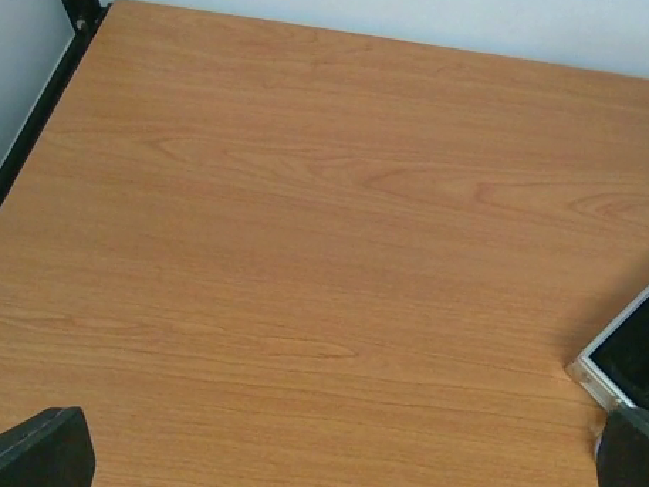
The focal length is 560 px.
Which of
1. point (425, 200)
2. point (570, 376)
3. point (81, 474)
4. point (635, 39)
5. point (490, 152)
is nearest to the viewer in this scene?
point (81, 474)

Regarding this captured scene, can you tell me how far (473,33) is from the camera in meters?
0.614

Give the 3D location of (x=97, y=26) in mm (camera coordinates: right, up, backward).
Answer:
(-256, 245, -630)

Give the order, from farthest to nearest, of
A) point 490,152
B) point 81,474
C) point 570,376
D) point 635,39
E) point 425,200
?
point 635,39, point 490,152, point 425,200, point 570,376, point 81,474

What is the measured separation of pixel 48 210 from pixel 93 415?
0.189 m

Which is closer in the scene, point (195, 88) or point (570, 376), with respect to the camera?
point (570, 376)

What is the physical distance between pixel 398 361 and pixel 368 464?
0.081 metres

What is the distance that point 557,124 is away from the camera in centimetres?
57.2

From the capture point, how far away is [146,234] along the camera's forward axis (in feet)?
1.571

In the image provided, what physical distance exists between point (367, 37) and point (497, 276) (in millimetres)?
317

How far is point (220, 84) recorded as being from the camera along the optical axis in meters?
0.574

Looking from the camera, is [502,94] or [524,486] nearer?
[524,486]

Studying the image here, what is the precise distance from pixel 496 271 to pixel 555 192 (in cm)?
11.4

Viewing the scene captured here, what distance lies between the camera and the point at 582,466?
0.399 m

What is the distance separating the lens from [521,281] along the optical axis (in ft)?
1.558

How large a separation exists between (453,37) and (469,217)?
23.9cm

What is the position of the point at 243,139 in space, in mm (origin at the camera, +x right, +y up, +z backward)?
(-78, 100, -539)

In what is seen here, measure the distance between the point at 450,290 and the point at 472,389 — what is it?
0.279ft

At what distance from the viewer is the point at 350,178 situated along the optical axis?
0.521 m

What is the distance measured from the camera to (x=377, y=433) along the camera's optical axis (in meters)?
0.404

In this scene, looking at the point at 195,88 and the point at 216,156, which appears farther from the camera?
the point at 195,88

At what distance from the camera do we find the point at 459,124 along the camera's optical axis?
1.851ft

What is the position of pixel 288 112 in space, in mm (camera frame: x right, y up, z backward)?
(-35, 131, -559)
